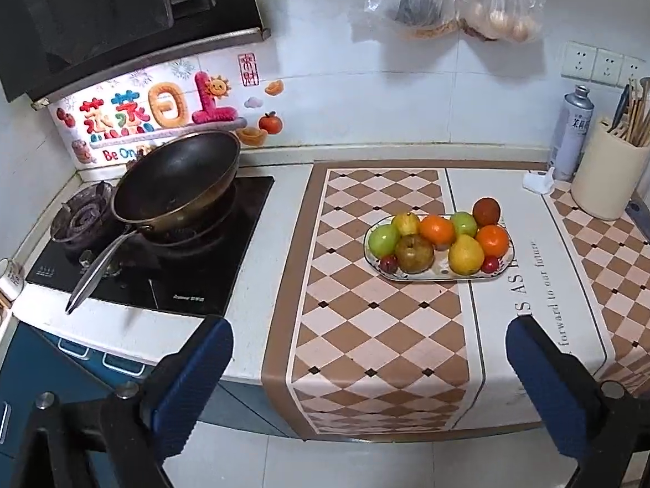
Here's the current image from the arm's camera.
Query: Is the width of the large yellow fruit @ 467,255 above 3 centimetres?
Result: Yes.
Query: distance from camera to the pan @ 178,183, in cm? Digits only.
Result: 71.1
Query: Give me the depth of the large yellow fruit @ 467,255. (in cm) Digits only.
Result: 54.1
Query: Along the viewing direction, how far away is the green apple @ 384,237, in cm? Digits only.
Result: 58.4
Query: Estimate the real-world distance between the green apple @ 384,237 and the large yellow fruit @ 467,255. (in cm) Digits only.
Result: 14.5
